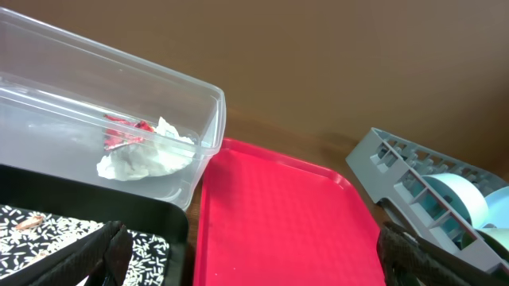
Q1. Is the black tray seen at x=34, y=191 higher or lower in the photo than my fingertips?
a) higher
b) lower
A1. a

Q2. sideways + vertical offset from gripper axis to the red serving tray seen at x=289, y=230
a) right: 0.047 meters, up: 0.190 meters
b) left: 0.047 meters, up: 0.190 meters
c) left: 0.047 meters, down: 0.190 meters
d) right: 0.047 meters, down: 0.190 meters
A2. d

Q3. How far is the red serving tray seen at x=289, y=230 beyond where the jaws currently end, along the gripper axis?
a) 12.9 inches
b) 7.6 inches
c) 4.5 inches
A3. b

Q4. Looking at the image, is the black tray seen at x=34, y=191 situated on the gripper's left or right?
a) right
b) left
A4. b

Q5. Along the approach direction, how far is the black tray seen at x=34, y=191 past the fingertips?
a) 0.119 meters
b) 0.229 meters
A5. a

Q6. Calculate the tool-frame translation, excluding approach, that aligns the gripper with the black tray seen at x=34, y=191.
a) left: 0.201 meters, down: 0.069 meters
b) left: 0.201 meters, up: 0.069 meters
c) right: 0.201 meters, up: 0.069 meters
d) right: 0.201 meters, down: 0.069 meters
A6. a

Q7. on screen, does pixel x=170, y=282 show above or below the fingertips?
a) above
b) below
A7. b

